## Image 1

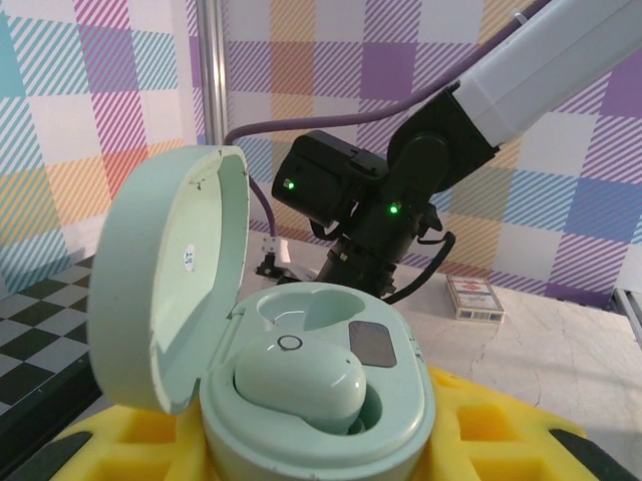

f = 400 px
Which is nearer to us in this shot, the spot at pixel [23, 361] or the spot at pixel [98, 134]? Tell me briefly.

Closer: the spot at pixel [23, 361]

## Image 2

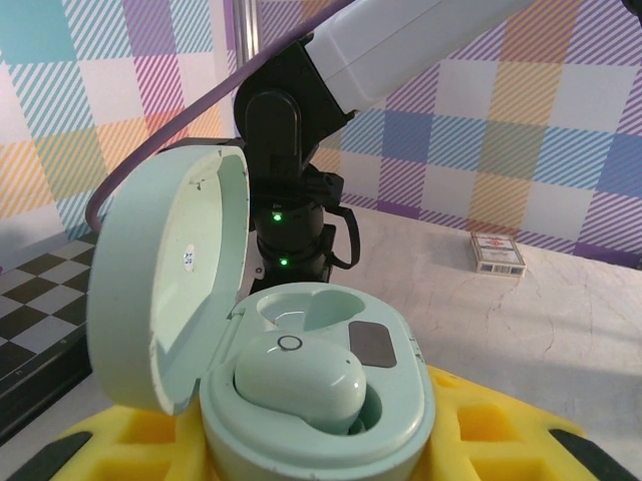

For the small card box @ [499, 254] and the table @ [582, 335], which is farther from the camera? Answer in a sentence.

That's the small card box.

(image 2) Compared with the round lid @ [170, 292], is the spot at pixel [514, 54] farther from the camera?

Yes

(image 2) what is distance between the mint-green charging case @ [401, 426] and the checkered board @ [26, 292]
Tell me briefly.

Straight line: 19.1 inches.

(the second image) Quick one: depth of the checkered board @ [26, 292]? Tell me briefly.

16.5 inches or so.

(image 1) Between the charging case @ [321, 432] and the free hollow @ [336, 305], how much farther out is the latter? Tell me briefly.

About 1.8 inches.

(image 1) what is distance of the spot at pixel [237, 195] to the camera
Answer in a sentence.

I'd estimate 3.5 inches.

